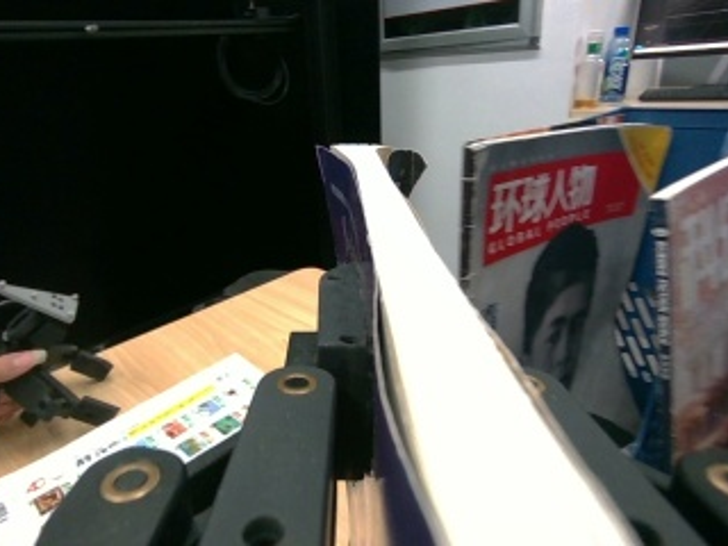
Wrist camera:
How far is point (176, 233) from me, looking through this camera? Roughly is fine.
64 inches
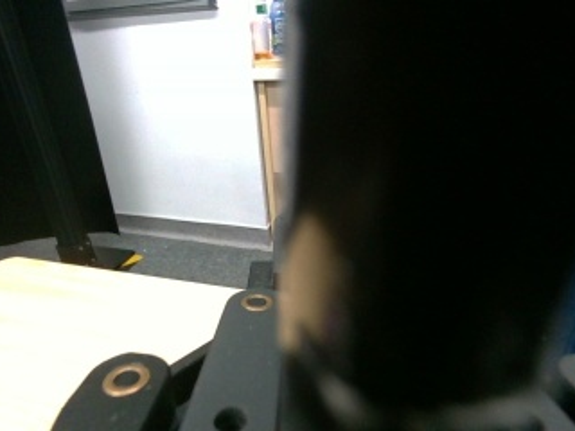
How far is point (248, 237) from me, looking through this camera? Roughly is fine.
66 inches
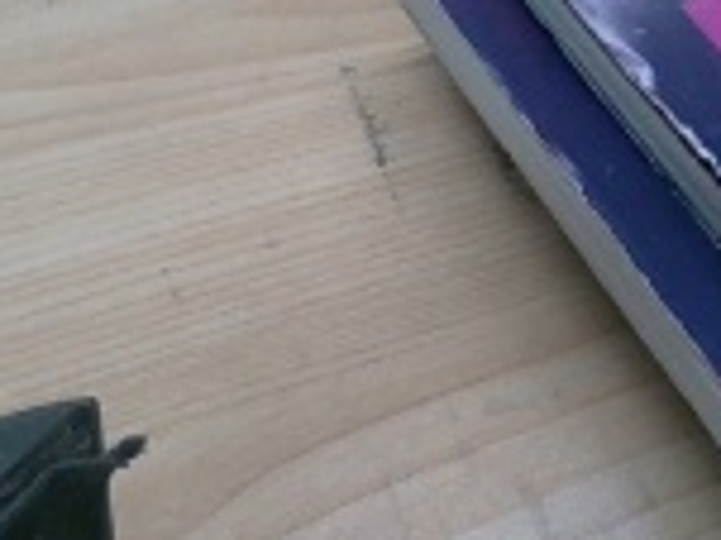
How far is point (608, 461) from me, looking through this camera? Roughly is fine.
6 inches
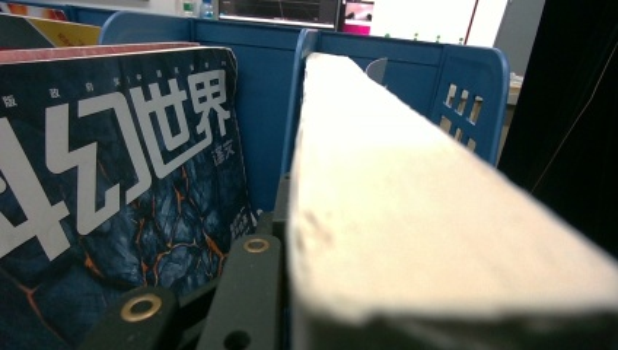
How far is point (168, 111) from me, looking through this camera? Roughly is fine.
6 inches
